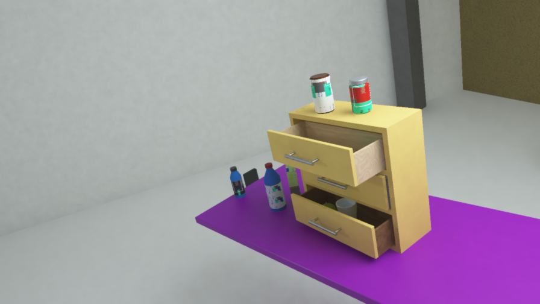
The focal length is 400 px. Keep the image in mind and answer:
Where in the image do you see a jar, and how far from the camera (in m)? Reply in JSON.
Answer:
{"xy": [360, 95], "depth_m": 1.202}

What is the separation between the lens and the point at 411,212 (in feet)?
3.99

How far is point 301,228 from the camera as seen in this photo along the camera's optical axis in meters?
1.47

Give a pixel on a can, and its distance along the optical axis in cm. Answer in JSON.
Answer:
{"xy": [322, 93], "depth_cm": 128.8}

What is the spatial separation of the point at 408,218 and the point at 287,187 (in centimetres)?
68.3

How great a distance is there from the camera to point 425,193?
4.080ft

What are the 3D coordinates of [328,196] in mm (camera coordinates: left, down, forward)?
(-226, 175, 1554)

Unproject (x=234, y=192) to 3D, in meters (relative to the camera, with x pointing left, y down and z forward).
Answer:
(0.159, 0.181, 1.805)

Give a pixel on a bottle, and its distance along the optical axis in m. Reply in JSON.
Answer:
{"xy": [274, 189], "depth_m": 1.583}

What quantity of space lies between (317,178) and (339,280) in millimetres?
338

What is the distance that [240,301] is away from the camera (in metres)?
2.22

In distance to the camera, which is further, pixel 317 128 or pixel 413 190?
pixel 317 128

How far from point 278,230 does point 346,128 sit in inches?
18.89

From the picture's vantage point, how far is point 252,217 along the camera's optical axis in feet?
5.32

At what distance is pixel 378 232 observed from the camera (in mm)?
1184

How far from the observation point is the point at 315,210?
1.36 meters

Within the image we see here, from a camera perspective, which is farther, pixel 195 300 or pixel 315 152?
pixel 195 300

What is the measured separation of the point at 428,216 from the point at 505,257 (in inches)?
9.40

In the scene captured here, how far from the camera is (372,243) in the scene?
3.865 feet
